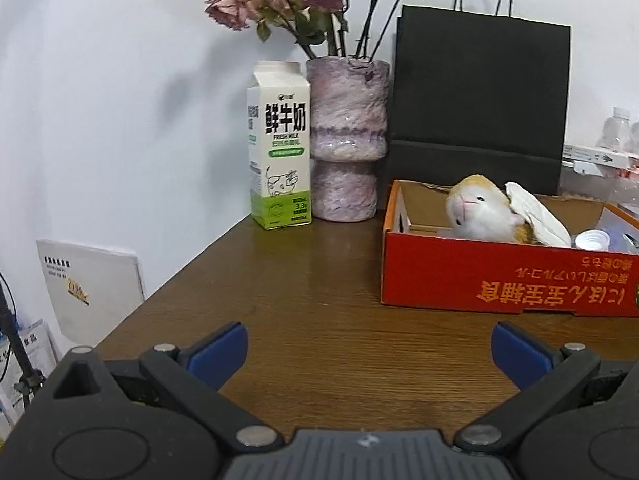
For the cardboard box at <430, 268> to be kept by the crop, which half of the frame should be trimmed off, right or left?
left
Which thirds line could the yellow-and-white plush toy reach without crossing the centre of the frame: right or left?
right
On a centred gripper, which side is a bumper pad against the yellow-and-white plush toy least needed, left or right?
left
